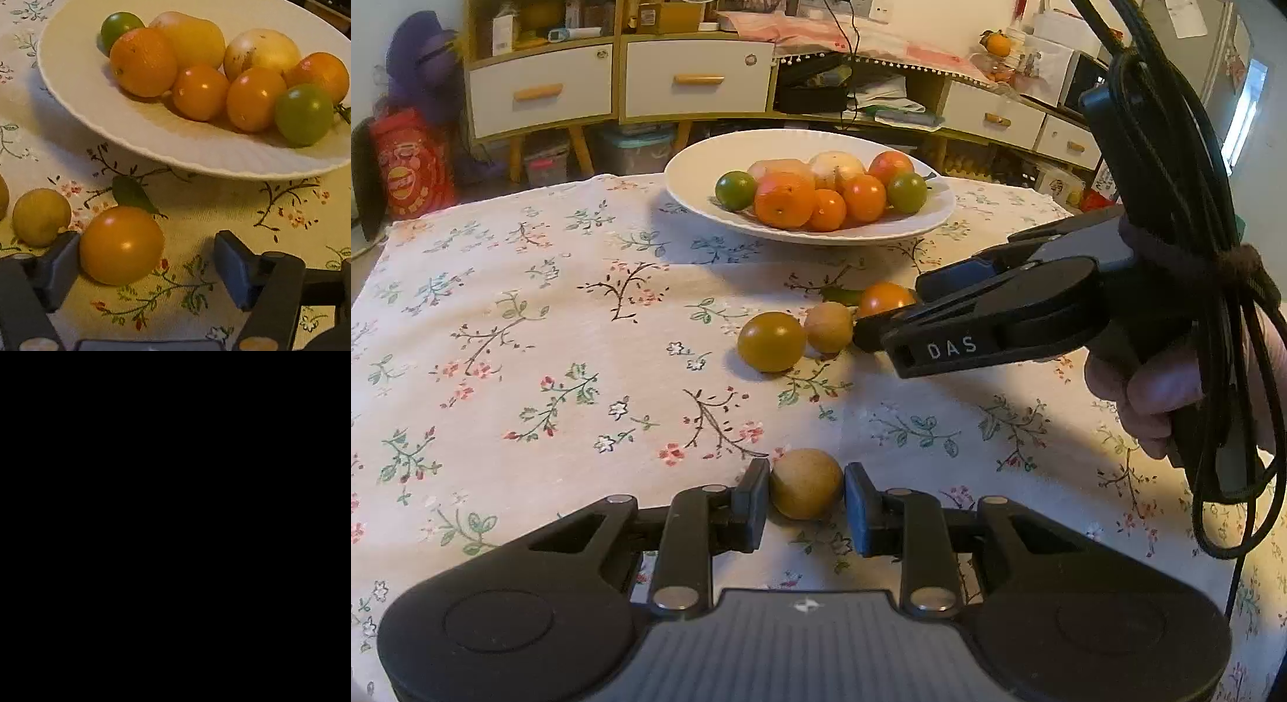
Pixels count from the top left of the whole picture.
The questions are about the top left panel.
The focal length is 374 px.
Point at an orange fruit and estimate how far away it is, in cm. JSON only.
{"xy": [121, 244], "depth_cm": 13.9}
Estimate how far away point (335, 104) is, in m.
0.178
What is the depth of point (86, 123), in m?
0.151
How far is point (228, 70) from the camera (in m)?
0.216
